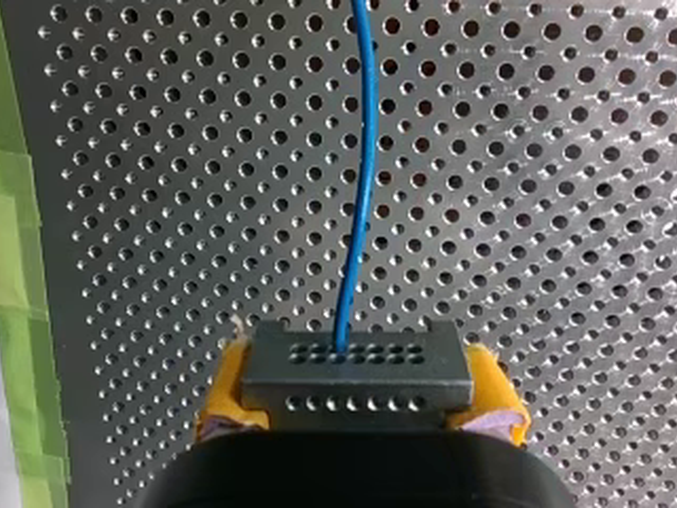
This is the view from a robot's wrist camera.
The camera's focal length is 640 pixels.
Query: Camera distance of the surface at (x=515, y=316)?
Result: approx. 38.8 cm
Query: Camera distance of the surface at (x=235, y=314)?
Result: approx. 41.3 cm
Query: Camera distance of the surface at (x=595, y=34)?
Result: approx. 32.5 cm
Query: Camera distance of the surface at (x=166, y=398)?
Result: approx. 44.9 cm
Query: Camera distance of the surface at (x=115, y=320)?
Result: approx. 42.8 cm
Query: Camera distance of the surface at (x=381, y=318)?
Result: approx. 40.0 cm
